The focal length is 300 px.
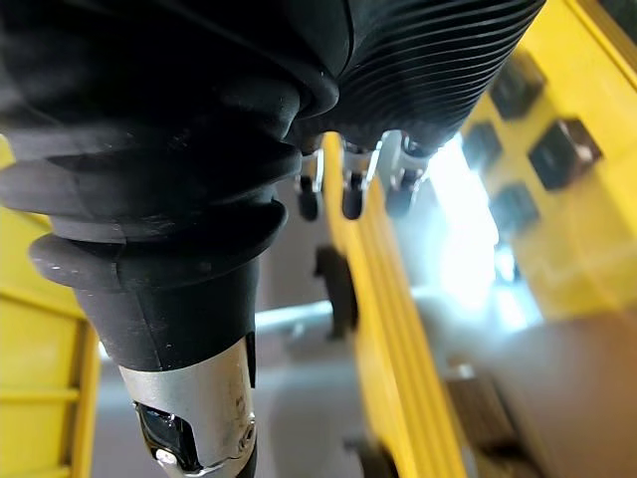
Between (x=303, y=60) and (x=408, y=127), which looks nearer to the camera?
(x=303, y=60)

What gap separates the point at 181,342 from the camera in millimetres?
71

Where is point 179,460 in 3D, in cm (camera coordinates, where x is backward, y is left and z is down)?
(-8.4, 3.7, 5.9)

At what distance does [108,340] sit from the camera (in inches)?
2.69

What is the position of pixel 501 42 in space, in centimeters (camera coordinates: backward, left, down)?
(-6.5, -4.1, -4.5)

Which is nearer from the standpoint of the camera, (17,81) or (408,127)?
(17,81)

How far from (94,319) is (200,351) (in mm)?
24

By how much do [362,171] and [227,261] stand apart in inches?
5.16

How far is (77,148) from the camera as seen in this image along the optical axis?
49mm

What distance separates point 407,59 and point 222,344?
0.265 feet

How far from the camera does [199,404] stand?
0.081 metres

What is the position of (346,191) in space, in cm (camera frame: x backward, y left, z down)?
(-19.3, -2.3, -3.8)

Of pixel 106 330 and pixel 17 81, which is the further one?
pixel 106 330

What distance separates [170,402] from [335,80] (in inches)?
3.47

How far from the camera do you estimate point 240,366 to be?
0.085m

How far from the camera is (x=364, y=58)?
67mm

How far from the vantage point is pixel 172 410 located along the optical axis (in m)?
0.080

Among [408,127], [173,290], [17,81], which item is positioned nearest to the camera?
[17,81]

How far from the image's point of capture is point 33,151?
0.160ft

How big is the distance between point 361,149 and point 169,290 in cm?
11.8

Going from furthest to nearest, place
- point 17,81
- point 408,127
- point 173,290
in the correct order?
point 408,127 > point 173,290 > point 17,81

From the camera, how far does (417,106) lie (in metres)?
0.083
